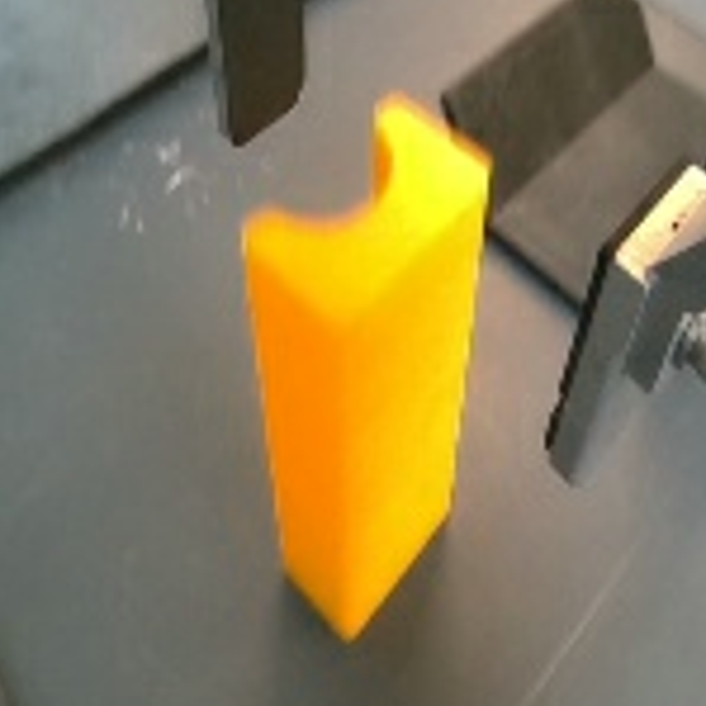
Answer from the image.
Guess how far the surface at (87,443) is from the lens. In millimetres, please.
248
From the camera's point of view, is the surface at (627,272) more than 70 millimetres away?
Yes
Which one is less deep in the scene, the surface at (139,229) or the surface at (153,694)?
surface at (153,694)
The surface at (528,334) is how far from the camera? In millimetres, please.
271
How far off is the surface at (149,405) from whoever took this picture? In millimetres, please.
255
